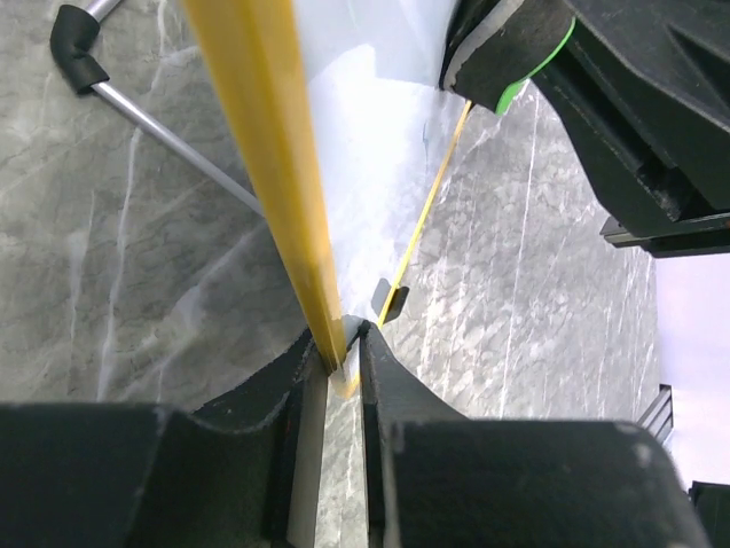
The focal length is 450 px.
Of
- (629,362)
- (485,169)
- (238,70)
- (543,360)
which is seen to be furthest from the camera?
(629,362)

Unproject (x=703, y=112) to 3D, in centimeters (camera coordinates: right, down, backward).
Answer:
(8.6, -4.1, -11.3)

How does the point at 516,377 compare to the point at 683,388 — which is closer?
the point at 516,377

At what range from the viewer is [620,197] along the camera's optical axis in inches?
5.42

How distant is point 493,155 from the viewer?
33.4 cm

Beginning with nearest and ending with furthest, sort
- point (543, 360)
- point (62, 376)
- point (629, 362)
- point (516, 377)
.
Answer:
1. point (62, 376)
2. point (516, 377)
3. point (543, 360)
4. point (629, 362)

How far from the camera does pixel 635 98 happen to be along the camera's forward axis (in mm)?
109

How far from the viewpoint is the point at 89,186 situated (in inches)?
5.85

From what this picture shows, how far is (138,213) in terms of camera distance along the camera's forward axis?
0.159 meters

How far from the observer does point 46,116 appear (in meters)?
0.140

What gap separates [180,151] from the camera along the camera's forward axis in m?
0.170

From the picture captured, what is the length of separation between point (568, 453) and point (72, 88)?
6.86 inches

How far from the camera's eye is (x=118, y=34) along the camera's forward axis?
155 mm

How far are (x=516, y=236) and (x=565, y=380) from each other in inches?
6.53

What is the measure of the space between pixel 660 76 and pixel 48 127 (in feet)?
0.578

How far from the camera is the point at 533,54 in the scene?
0.356 ft

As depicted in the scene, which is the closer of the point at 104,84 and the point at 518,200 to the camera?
the point at 104,84

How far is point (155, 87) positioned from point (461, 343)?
23.1 cm

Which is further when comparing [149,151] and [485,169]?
[485,169]

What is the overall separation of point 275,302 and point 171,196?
0.204 feet

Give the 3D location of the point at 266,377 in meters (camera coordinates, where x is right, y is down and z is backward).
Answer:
(-0.021, 0.022, -0.094)

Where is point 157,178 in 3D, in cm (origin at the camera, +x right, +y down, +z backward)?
(-7.6, -3.5, -16.4)

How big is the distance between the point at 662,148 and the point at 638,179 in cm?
1.3
